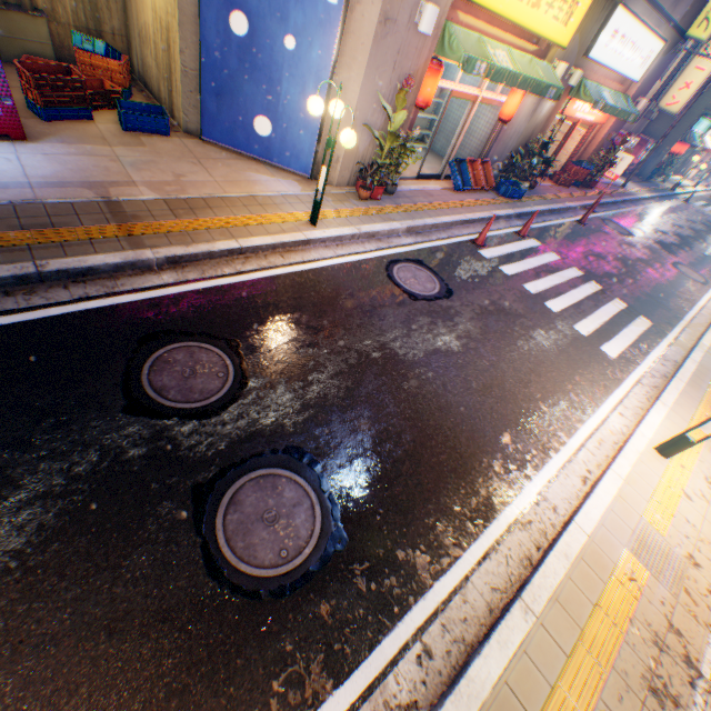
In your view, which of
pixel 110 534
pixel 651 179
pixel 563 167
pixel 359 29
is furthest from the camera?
pixel 651 179

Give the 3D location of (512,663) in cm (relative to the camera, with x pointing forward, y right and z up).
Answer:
(323, 143, -280)

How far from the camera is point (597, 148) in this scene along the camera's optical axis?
16.6m

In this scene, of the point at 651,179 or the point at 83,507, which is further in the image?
the point at 651,179

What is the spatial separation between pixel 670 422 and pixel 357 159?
338 inches

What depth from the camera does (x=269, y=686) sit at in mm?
2822

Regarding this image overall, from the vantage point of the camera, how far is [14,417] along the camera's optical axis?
356 centimetres

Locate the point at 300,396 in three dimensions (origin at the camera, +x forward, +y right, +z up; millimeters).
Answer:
(4734, -732, -540)

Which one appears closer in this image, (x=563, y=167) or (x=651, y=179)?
(x=563, y=167)

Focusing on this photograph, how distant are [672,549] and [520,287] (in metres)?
5.92

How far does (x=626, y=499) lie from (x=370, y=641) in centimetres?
405

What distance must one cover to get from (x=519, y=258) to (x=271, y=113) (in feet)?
23.8

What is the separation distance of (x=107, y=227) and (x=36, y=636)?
5178 mm

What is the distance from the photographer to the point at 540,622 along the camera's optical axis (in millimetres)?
3531

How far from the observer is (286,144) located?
26.8 feet

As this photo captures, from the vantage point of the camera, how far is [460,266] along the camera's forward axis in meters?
8.59

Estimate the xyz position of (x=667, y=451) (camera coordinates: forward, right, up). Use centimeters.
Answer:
(566, 496, -153)

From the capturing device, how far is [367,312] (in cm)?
633

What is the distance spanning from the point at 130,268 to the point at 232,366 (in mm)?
2267

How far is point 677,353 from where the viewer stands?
8844mm

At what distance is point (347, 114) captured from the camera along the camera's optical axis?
25.6 feet

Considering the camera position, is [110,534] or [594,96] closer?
[110,534]

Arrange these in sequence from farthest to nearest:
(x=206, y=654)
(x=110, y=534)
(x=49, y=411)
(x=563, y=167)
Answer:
(x=563, y=167) > (x=49, y=411) > (x=110, y=534) > (x=206, y=654)
